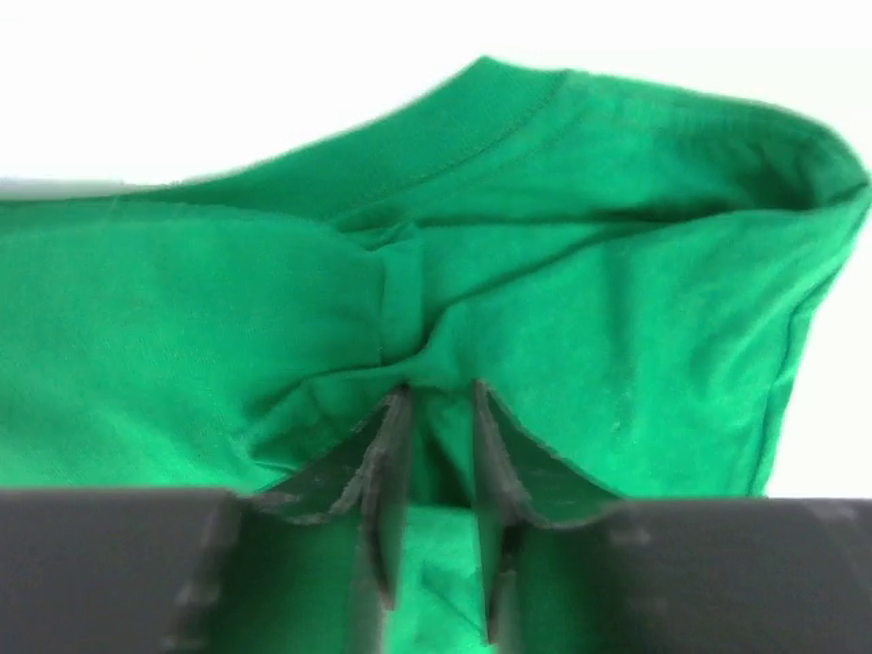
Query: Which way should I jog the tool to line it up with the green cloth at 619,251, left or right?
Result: Should be right.
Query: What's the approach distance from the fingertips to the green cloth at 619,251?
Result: Looks like 2.8 centimetres.
